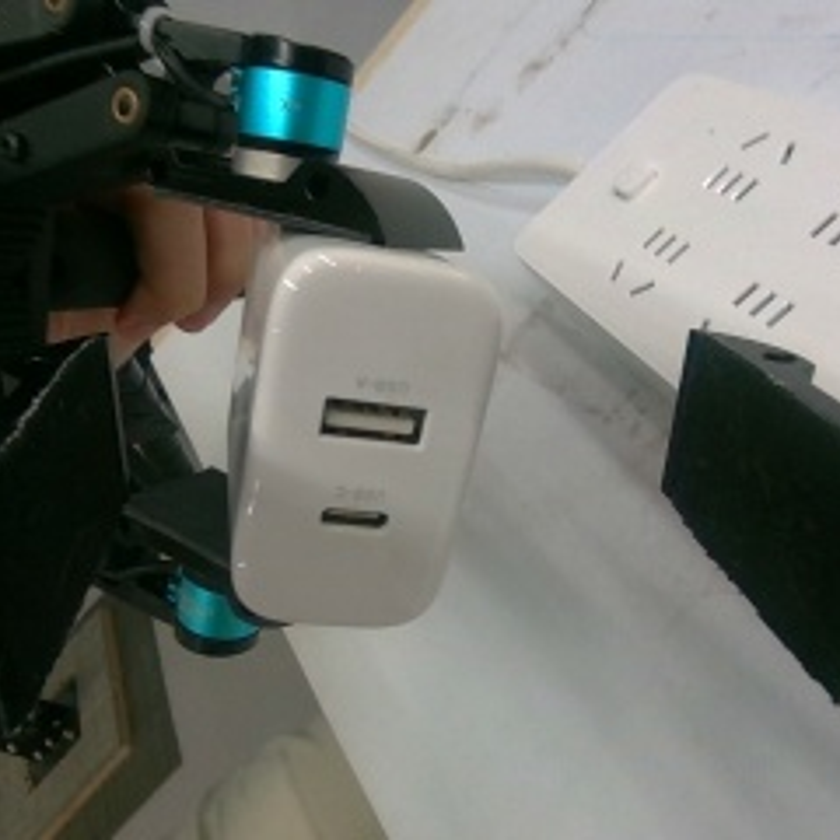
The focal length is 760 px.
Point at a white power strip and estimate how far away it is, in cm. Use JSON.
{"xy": [764, 218], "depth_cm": 21.1}
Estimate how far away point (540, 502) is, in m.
0.252
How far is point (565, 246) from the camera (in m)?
0.263
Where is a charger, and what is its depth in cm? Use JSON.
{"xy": [369, 344], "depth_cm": 8.5}
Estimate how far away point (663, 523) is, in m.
0.218
